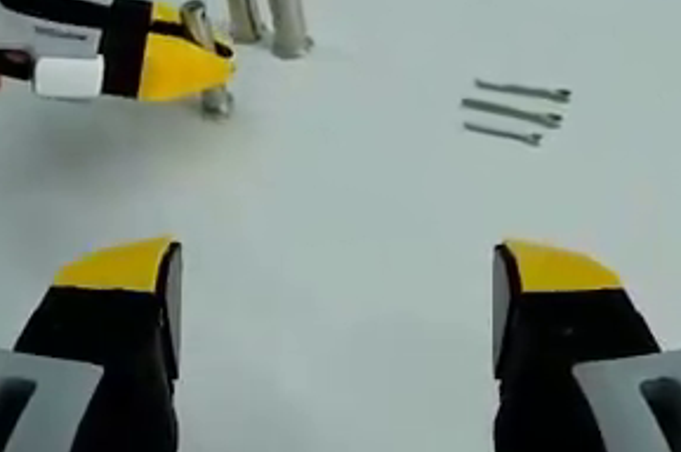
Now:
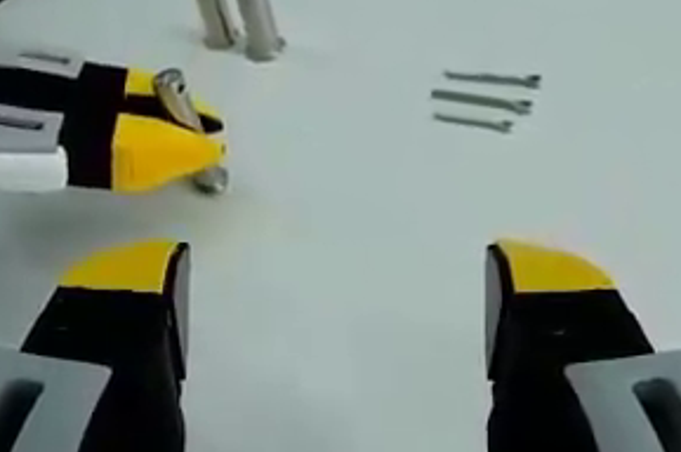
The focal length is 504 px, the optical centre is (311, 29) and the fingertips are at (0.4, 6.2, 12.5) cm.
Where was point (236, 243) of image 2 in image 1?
[243, 228]
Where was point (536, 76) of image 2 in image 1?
[565, 91]
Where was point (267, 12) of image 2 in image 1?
[297, 10]
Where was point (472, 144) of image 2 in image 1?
[499, 155]
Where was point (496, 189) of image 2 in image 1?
[519, 197]
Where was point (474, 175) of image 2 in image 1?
[499, 184]
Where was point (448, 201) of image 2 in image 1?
[467, 206]
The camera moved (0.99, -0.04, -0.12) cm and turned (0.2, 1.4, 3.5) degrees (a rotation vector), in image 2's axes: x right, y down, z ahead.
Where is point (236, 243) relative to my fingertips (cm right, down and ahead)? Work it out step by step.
Same point in image 1: (243, 228)
Lens distortion: too large to triangulate
Depth by eye ≈ 19.6 cm
Right of the camera ≈ -3.1 cm
Down from the camera ≈ 9.0 cm
Offset = (right, down, depth) − fingertips = (-3.1, 9.0, 19.6) − (0.4, 6.2, 12.5) = (-3.5, 2.8, 7.1) cm
Between the fingers? no
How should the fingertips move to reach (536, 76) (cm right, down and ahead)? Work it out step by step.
Same point in image 1: (565, 91)
Lens distortion: too large to triangulate
Depth by eye ≈ 25.0 cm
Right of the camera ≈ 12.0 cm
Down from the camera ≈ 2.5 cm
Offset = (right, down, depth) − fingertips = (12.0, 2.5, 25.0) − (0.4, 6.2, 12.5) = (11.6, -3.7, 12.5) cm
Between the fingers? no
